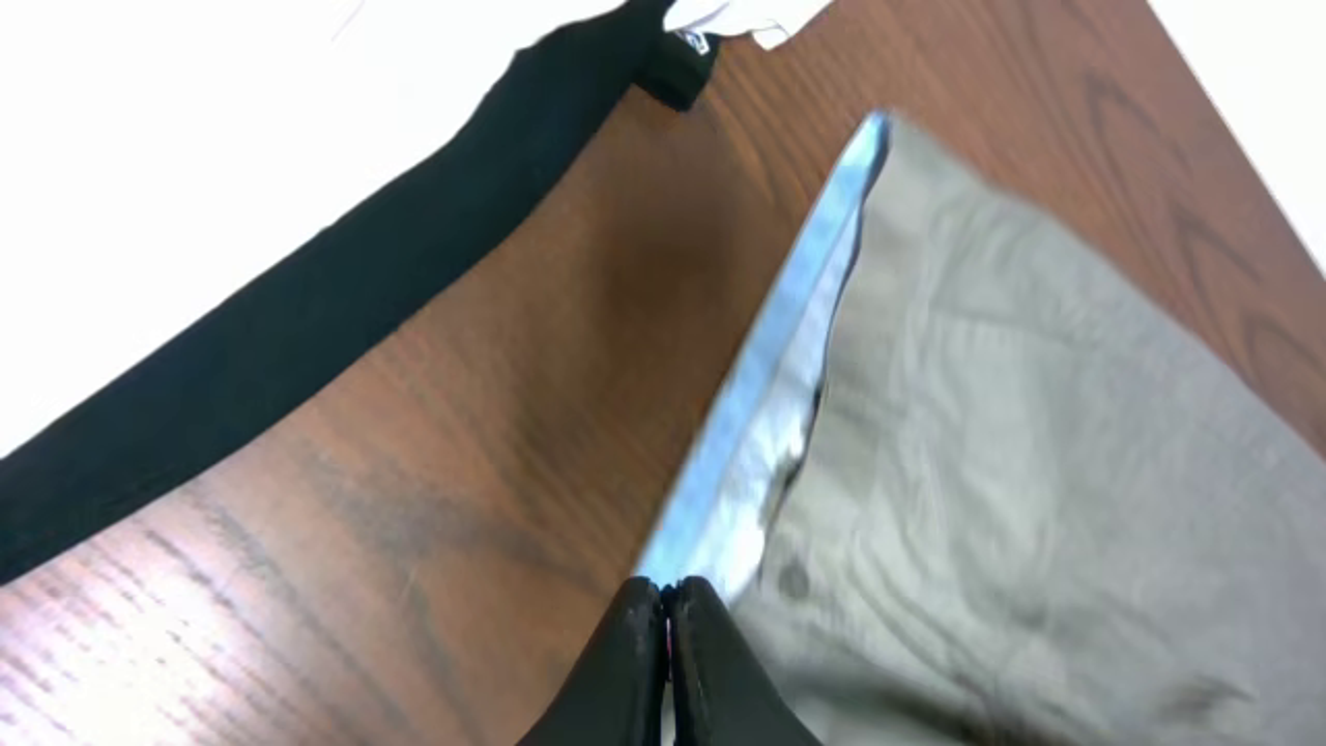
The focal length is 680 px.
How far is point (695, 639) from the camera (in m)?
0.07
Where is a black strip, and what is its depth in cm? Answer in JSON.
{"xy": [264, 351], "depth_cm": 23.1}
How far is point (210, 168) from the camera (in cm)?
22.4
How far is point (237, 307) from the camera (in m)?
0.23
